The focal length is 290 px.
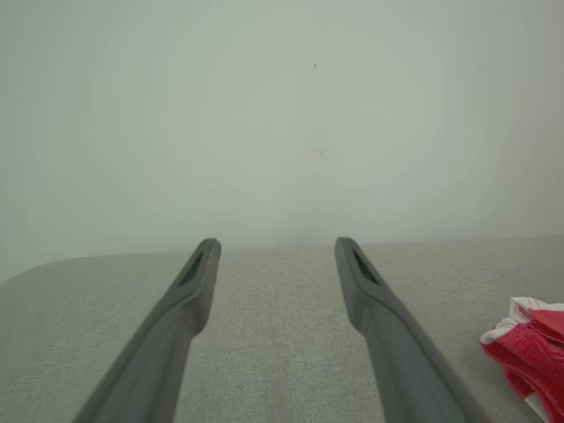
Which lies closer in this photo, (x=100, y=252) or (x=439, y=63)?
(x=439, y=63)

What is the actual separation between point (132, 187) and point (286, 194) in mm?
337

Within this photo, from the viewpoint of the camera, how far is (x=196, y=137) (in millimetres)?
586

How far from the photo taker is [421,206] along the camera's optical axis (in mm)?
694

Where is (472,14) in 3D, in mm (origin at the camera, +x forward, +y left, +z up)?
(547, -355, 368)

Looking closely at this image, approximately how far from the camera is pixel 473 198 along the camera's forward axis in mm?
699

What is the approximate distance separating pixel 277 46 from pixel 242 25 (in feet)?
0.229

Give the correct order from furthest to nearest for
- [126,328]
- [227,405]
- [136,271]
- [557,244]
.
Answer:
[557,244] → [136,271] → [126,328] → [227,405]

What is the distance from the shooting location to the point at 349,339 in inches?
9.69

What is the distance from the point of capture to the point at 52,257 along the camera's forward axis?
2.177 feet

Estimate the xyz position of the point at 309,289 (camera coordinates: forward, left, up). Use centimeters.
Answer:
(31.3, -3.1, -8.6)

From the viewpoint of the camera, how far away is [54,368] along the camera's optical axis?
222mm

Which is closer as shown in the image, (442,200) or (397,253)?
(397,253)

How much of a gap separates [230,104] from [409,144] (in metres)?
0.385

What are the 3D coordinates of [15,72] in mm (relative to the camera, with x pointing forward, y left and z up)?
(512, 498, 262)

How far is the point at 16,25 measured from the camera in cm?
48.5

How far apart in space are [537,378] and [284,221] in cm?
53.3

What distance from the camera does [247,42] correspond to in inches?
20.94

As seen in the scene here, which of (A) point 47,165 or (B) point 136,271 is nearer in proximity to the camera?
(B) point 136,271

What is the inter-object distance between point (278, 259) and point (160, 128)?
0.381 meters

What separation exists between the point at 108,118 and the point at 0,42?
22.2 cm

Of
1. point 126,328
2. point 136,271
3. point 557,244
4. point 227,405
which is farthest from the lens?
point 557,244

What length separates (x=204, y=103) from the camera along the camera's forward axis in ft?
1.853
